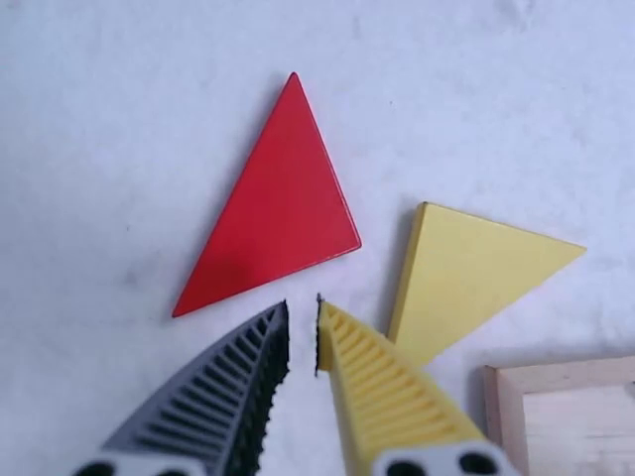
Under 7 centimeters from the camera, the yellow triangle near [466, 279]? No
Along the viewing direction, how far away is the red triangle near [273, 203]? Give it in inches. 5.9
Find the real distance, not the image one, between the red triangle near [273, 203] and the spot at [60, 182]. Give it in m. 0.070
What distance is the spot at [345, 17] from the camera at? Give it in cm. 17.0
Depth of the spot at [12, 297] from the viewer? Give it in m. 0.141
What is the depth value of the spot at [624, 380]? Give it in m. 0.165
